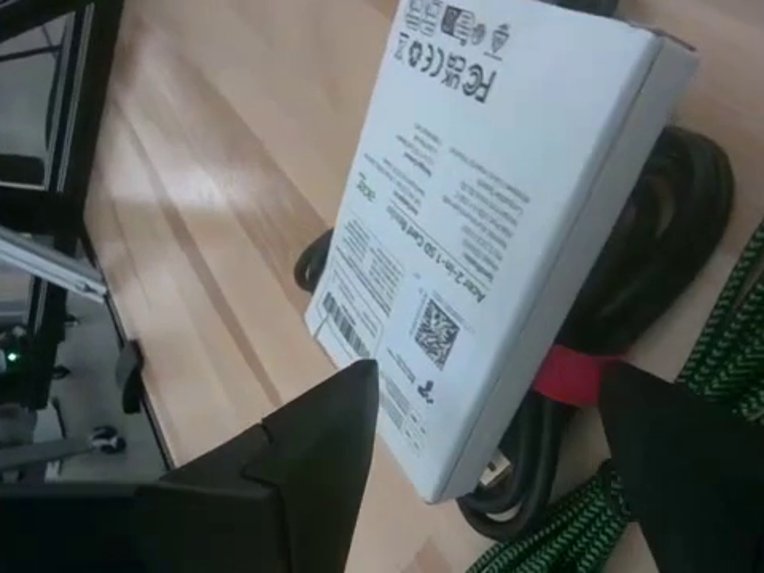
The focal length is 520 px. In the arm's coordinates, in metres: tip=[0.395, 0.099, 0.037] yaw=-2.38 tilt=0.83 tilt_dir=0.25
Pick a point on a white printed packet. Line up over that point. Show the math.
White printed packet: pixel (486, 207)
Where the gripper would land: (502, 378)
Gap right in the image ~ -0.002 m
Gap up in the image ~ 0.037 m
Image right, in the arm's axes = (cos(yaw), sin(yaw)) = (cos(-2.38), sin(-2.38)) = (-0.724, -0.690)
Image up, in the arm's axes = (-sin(yaw), cos(yaw)) = (0.690, -0.724)
Move = gap right * image right + gap up * image up = -0.002 * (-0.724, -0.690) + 0.037 * (0.690, -0.724) = (0.027, -0.025) m
Target = tip + move = (0.395, 0.099) + (0.027, -0.025) = (0.422, 0.074) m
Length of the move = sqrt(0.027**2 + (-0.025)**2) = 0.037 m
Already lined up (within 0.02 m)? 0.037 >= 0.02, so no
